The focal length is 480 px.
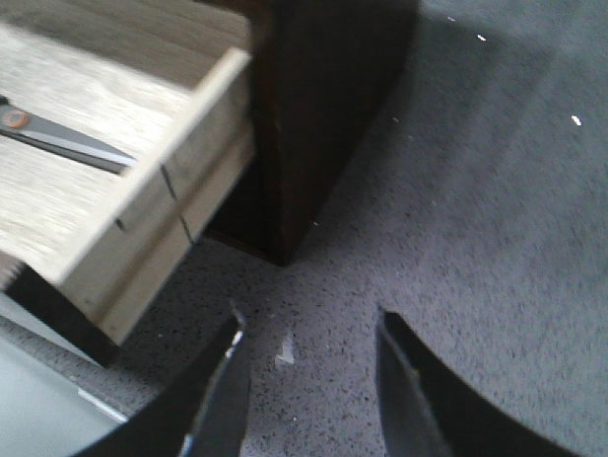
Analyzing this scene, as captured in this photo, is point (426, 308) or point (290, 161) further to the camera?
point (426, 308)

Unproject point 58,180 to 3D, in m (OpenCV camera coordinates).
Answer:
(-0.121, -0.024, 0.241)

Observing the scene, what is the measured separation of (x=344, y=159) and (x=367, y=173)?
0.087 ft

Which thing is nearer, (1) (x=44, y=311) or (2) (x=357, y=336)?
(1) (x=44, y=311)

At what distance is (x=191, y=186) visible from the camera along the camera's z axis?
0.682 ft

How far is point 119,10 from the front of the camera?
1.022 feet

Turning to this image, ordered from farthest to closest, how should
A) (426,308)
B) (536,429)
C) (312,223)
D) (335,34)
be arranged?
(312,223)
(426,308)
(536,429)
(335,34)

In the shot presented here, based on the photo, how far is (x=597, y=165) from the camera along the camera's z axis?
1.311 ft

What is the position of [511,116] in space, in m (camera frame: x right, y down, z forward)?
(0.188, -0.101, 0.434)

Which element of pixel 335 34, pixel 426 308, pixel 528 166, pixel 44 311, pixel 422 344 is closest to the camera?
pixel 422 344

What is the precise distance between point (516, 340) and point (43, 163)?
0.30m

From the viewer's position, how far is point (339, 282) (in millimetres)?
340

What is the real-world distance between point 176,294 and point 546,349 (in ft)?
0.81

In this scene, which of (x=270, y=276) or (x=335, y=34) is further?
(x=270, y=276)

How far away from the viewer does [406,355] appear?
9.1cm

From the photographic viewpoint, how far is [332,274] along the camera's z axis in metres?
0.34

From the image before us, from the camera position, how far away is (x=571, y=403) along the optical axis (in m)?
0.29

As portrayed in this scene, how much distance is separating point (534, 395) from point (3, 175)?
0.32m

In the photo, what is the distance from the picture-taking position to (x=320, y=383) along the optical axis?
301 mm

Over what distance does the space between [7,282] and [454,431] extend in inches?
4.65

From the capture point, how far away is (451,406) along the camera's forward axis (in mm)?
76

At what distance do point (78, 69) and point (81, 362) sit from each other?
0.18 metres

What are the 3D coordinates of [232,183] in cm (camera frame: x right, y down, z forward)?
(-3.6, -2.3, 24.4)
